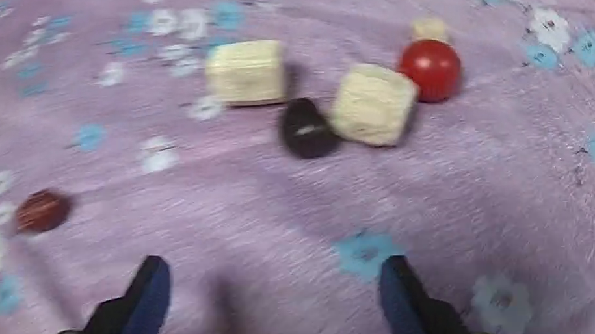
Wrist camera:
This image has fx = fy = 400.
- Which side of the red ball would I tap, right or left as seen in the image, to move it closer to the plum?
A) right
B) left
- A) right
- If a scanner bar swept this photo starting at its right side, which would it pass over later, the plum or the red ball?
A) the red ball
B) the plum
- B) the plum
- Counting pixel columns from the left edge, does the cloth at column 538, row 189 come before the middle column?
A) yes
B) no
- B) no
